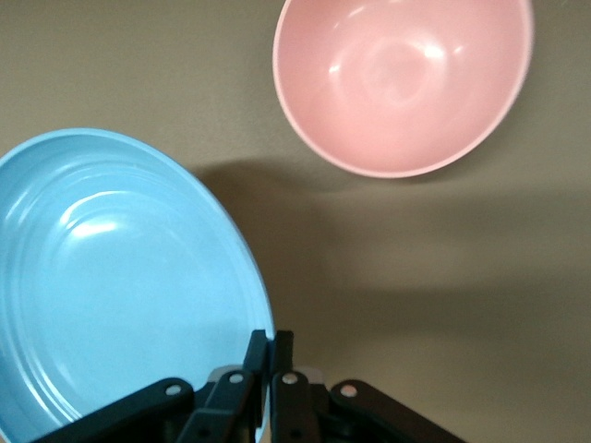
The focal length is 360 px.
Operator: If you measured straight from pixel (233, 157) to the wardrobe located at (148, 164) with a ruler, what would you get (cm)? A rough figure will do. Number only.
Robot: can't see any wardrobe
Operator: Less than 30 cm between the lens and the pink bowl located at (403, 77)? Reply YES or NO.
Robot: YES
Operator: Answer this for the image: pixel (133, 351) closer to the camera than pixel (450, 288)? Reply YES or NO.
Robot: YES
